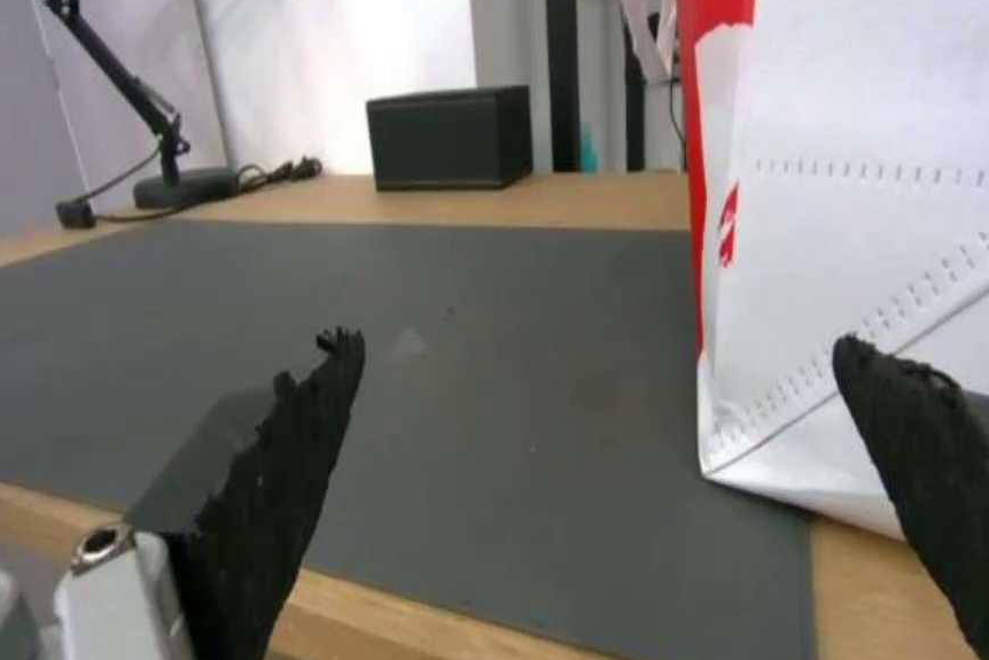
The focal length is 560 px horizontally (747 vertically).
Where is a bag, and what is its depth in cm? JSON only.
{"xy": [890, 100], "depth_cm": 17.7}
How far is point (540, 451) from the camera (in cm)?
27.8
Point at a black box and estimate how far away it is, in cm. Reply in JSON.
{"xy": [451, 137], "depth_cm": 75.0}
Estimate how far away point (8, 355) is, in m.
0.427
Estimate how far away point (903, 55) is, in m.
0.173
